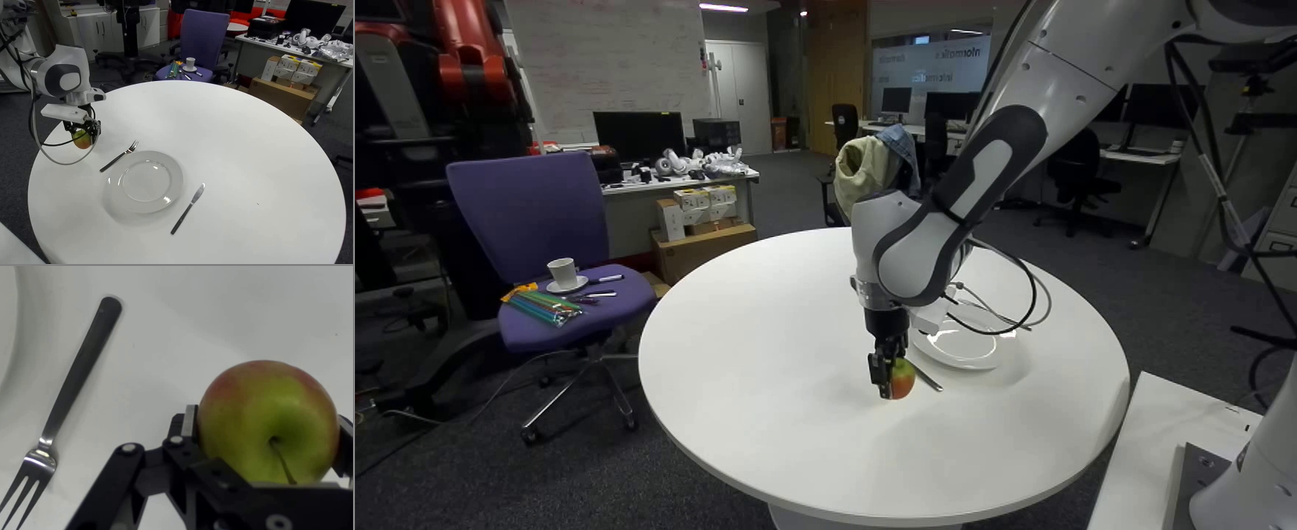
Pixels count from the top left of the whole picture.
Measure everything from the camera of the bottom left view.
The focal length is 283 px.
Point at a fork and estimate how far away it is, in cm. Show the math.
Pixel: (76, 373)
Edge pixels: (16, 510), (120, 302)
Apparent size = sqrt((120 - 16)^2 + (510 - 302)^2) = 233 px
Actual size ≈ 18.8 cm
Distance = focal length * actual size / apparent size = 283 * 18.8 / 233 = 22.8 cm
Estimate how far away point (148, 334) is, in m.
0.211
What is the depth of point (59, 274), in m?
0.201
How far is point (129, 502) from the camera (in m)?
0.094
